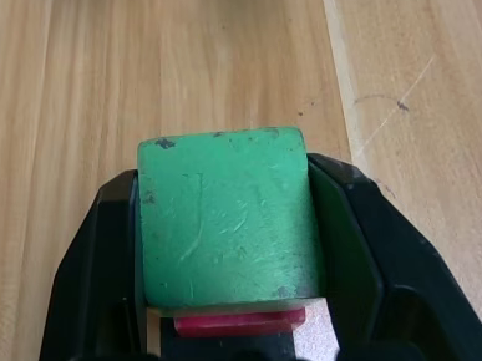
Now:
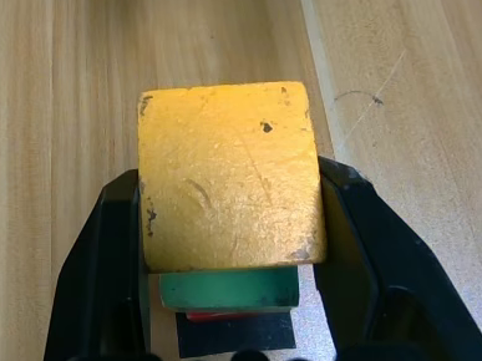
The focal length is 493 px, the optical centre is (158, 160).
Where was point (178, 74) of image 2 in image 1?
[184, 63]
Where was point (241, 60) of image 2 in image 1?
[253, 53]
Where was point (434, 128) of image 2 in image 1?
[465, 141]
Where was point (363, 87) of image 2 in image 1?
[386, 91]
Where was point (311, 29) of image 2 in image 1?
[333, 26]
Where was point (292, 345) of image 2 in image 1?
out of view
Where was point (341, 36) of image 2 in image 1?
[365, 36]
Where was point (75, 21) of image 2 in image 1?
[76, 1]
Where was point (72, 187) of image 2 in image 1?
[56, 176]
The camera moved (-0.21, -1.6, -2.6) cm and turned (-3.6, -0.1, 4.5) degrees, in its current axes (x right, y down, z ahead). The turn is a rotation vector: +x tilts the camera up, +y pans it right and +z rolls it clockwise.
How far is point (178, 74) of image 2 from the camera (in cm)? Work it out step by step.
Match in image 1: (184, 63)
Lens distortion: small
Corrected for the turn = (184, 63) rotated by (3.6, 0.1, -4.5) degrees = (176, 29)
Shift in y = 29 − 74 = -45 px
Pixels from centre = 29 − 160 = -131 px
Depth = (focal length × move down − pixels from centre × move ahead) ÷ shift = (493 × (-1.6) − (-131) × (-2.6)) ÷ (-45) = (-788.8 − 340.6) ÷ (-45) = -1129.4 ÷ (-45) = 25.1 cm
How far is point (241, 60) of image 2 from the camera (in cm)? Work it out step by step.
Match in image 1: (253, 53)
Lens distortion: small
Corrected for the turn = (253, 53) rotated by (3.6, 0.1, -4.5) degrees = (245, 13)
Shift in y = 13 − 60 = -47 px
Pixels from centre = 13 − 160 = -147 px
Depth = (focal length × move down − pixels from centre × move ahead) ÷ shift = (493 × (-1.6) − (-147) × (-2.6)) ÷ (-47) = (-788.8 − 382.2) ÷ (-47) = -1171 ÷ (-47) = 24.9 cm
